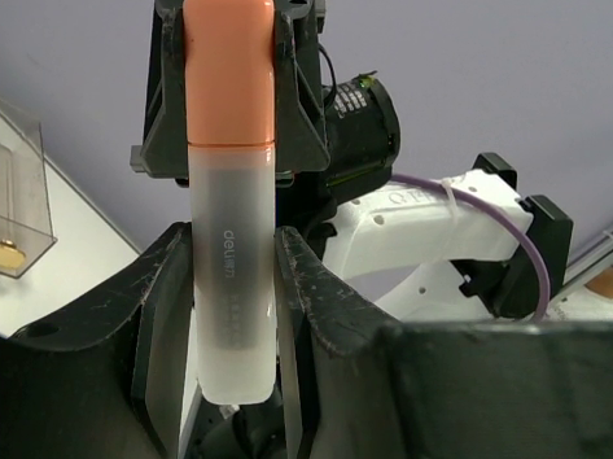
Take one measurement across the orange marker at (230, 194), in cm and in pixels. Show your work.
Real span ≈ 2.3 cm
Opposite edges: (190, 195), (273, 194)
Apparent span = √((273 − 190)² + (195 − 194)²) = 83 px
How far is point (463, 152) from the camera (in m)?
0.71
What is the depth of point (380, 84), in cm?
29.9
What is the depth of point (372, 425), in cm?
3.8
